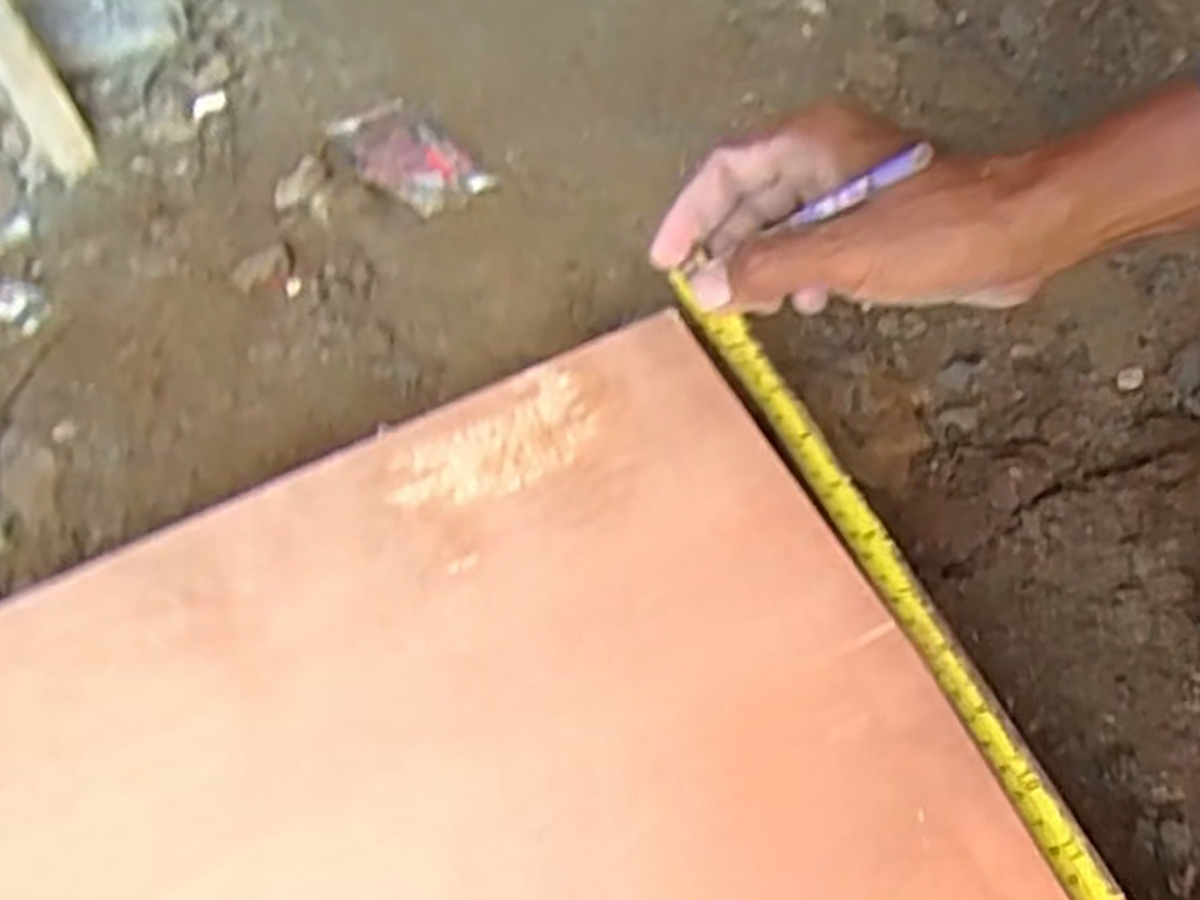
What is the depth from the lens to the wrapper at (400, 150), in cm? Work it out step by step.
Edges: (325, 131), (496, 185)
Physical size across the view ≈ 11.8 cm
Apparent size = √((496 − 325)² + (185 − 131)²) = 179 px
Focal length ≈ 1140 px
Distance from the camera = focal length × physical size ÷ apparent size = 1140 × 11.8 ÷ 179 = 75.2 cm
